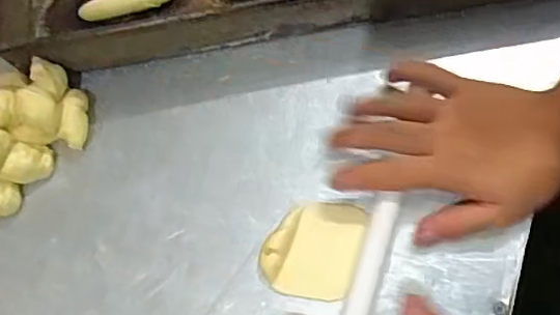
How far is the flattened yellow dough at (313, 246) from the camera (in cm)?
41.1
